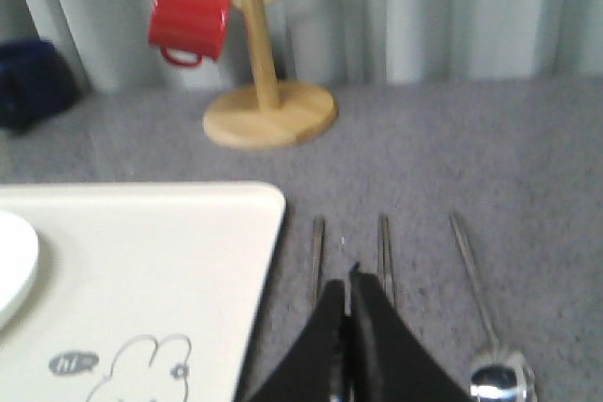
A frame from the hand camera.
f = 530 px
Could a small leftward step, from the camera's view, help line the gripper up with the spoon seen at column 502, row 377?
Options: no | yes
no
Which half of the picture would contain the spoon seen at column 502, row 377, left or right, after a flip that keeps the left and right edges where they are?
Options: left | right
right
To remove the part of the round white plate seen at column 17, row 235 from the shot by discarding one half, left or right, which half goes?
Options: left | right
left
